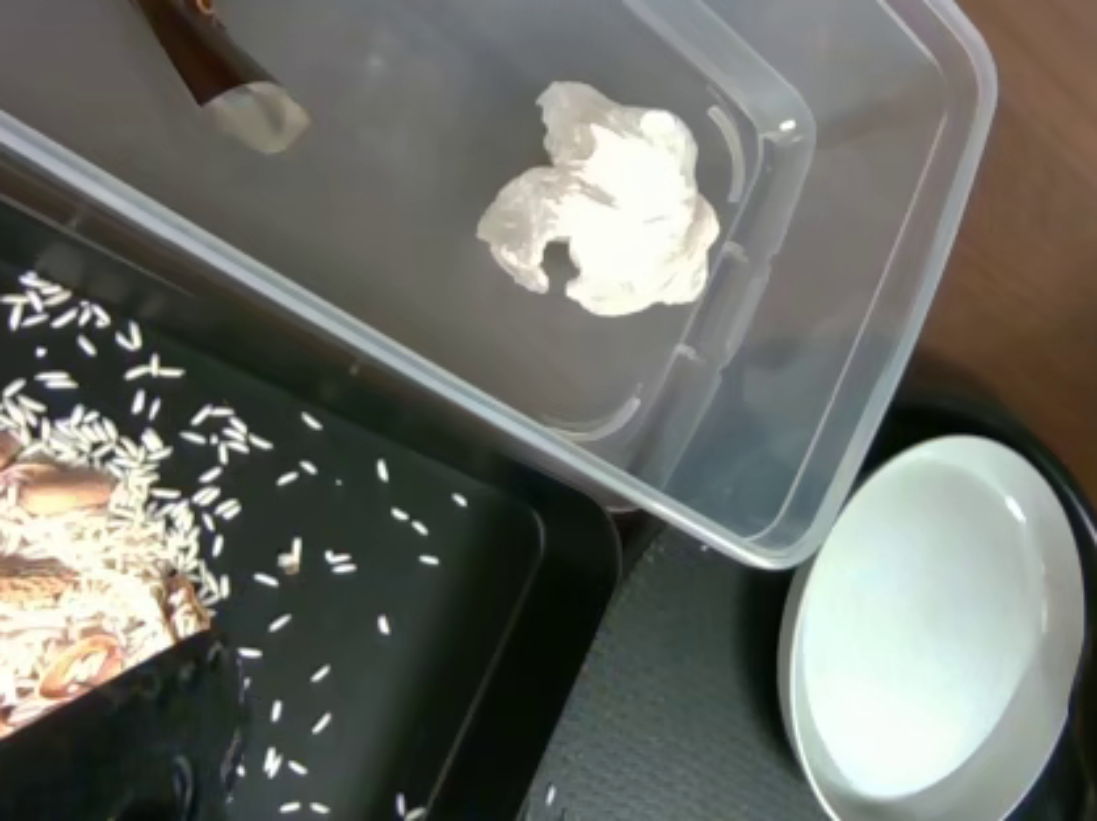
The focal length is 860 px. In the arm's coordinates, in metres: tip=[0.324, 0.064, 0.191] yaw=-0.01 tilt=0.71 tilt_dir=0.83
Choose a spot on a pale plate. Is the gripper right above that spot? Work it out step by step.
Pale plate: at (935, 604)
Going straight down, the gripper lands at: (347, 500)
Offset right in the picture: about 0.267 m
Offset up in the picture: about -0.061 m
Picture right, in the arm's axes = (cos(yaw), sin(yaw)) = (cos(-0.01), sin(-0.01)) = (1.000, -0.010)
Picture up, in the arm's axes = (-sin(yaw), cos(yaw)) = (0.010, 1.000)
Move = offset right * picture right + offset up * picture up = 0.267 * (1.000, -0.010) + (-0.061) * (0.010, 1.000) = (0.266, -0.064) m
New position = tip + move = (0.324, 0.064) + (0.266, -0.064) = (0.590, 0.000) m
Length of the move = sqrt(0.266^2 + (-0.064)^2) = 0.274 m
Lined up (within 0.02 m)? 0.274 >= 0.02, so no
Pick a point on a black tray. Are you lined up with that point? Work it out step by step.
Black tray: at (444, 693)
Going straight down, the gripper lands at: (347, 500)
Offset right in the picture: about 0.034 m
Offset up in the picture: about -0.067 m
Picture right, in the arm's axes = (cos(yaw), sin(yaw)) = (cos(-0.01), sin(-0.01)) = (1.000, -0.010)
Picture up, in the arm's axes = (-sin(yaw), cos(yaw)) = (0.010, 1.000)
Move = offset right * picture right + offset up * picture up = 0.034 * (1.000, -0.010) + (-0.067) * (0.010, 1.000) = (0.033, -0.067) m
New position = tip + move = (0.324, 0.064) + (0.033, -0.067) = (0.357, -0.003) m
Length of the move = sqrt(0.033^2 + (-0.067)^2) = 0.075 m
Lined up (within 0.02 m)? 0.075 >= 0.02, so no
